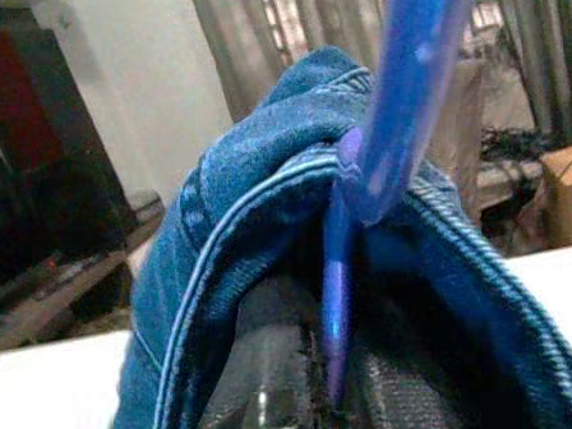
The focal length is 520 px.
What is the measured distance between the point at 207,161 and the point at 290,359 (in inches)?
2.28

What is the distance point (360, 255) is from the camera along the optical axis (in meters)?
0.079

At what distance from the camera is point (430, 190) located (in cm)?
7.2

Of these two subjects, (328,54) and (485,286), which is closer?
(485,286)

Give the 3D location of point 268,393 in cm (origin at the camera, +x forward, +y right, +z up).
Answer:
(6.0, -0.2, -2.1)

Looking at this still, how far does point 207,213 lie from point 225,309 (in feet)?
0.082

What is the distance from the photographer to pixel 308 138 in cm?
9.7

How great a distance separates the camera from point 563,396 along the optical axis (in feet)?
0.209

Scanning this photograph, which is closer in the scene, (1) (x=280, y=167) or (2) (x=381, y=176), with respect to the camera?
(2) (x=381, y=176)

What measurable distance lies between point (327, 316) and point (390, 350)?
0.037ft

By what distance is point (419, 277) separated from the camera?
76 mm

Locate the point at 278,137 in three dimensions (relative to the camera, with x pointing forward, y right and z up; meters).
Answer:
(0.101, -0.001, 0.015)

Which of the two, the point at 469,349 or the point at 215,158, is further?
the point at 215,158

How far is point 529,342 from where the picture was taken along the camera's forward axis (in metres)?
0.067

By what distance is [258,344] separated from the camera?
0.068 metres

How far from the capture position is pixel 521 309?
0.067 m

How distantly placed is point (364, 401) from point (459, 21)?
0.049 meters

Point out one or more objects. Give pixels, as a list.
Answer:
- purple plastic hanger (411, 84)
